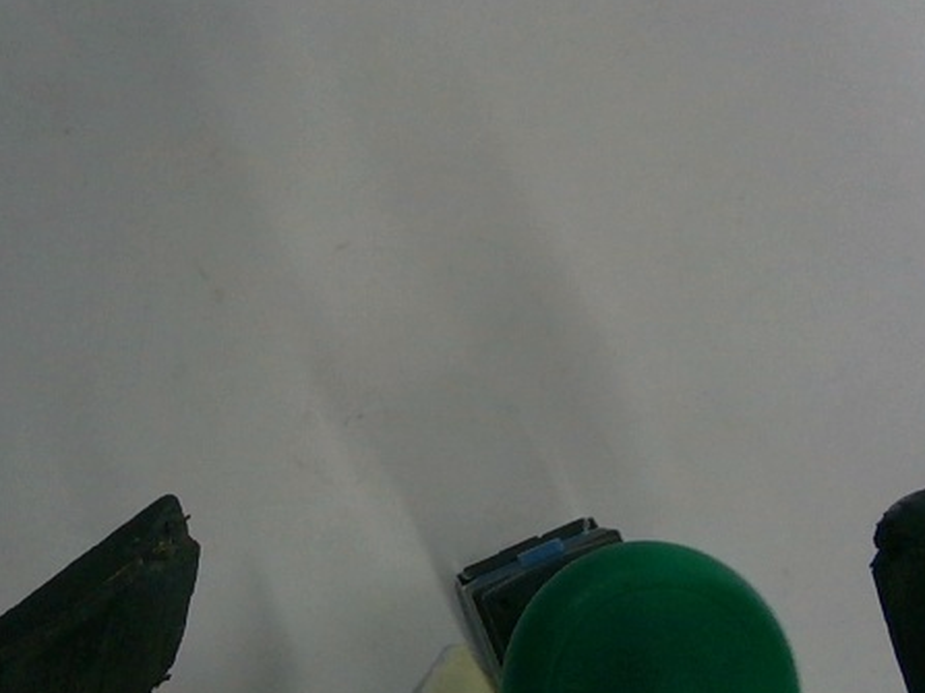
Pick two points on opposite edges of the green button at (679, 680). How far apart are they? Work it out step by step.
Physical size ~ 3.6 cm
Edges: (501, 680), (797, 680)
Apparent size = 797 - 501 = 296 px
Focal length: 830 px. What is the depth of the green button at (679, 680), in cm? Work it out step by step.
Depth = focal length * physical size / apparent size = 830 * 3.6 / 296 = 10.1 cm
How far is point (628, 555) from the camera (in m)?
0.104
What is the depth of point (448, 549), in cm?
17.5
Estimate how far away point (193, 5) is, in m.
0.203
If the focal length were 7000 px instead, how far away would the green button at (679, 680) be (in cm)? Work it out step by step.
Depth = focal length * physical size / apparent size = 7000 * 3.6 / 296 = 85.1 cm
